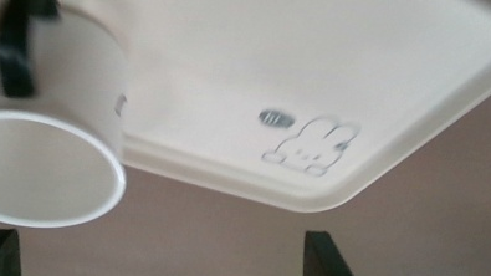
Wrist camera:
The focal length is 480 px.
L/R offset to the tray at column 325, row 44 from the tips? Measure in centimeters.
9.2 cm right
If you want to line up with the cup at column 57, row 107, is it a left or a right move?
left
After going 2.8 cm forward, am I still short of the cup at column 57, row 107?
yep
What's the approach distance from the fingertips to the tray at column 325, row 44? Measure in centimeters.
13.7 cm
